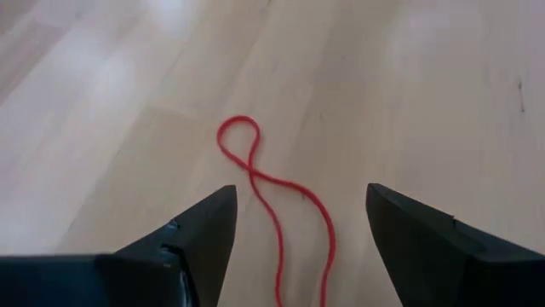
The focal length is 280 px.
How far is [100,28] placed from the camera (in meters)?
0.20

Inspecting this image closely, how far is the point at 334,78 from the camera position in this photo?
169mm

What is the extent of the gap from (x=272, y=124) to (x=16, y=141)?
15.2 centimetres

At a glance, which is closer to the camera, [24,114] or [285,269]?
[285,269]

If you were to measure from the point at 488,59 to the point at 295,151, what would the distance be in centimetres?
13.4

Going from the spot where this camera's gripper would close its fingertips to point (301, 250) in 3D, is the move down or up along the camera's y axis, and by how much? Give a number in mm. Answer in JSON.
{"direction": "down", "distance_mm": 26}

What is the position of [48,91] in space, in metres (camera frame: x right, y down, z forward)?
(-0.145, -0.039, 0.178)

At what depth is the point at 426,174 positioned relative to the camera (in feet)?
0.46

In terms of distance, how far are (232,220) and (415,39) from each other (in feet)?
0.54

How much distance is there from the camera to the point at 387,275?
12.1 centimetres

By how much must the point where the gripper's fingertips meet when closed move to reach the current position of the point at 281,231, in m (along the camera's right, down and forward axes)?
(-0.006, 0.019, 0.022)

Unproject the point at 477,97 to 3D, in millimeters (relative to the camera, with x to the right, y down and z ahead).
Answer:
(117, -31, 157)

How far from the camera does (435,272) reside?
6.7 cm

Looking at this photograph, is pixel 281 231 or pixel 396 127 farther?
pixel 396 127

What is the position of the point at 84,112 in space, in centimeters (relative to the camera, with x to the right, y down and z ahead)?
(-11.5, -2.5, 16.9)

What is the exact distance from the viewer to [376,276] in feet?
0.40

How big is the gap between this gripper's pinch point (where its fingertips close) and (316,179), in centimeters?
3.5

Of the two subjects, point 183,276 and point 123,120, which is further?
point 123,120

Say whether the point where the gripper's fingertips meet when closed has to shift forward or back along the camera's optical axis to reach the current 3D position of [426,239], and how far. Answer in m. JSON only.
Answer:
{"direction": "back", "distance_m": 0.039}

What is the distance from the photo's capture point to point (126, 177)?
0.487 ft

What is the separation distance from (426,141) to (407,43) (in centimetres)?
7.1

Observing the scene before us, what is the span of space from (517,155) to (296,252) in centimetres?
12.3

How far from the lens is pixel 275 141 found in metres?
0.15

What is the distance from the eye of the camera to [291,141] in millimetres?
152

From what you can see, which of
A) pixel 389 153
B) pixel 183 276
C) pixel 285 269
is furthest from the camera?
pixel 389 153

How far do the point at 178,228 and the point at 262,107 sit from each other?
0.344 ft

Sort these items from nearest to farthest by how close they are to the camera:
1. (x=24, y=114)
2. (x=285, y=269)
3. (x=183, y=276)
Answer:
(x=183, y=276) < (x=285, y=269) < (x=24, y=114)
